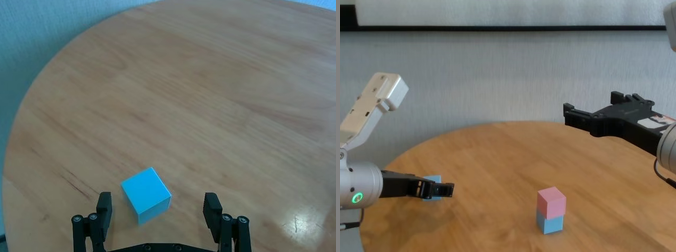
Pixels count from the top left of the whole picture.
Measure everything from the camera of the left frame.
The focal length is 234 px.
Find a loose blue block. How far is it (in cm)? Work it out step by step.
Location: (146, 195)
Edge pixels: (136, 174), (157, 214)
Span in the image = √((157 - 136)² + (214 - 174)²) = 45 px
Actual span ≈ 3.8 cm
Depth = focal length × actual span / span in the image = 234 × 3.8 / 45 = 19.8 cm
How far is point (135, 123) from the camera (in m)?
0.26
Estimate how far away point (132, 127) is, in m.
0.26
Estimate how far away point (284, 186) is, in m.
0.22
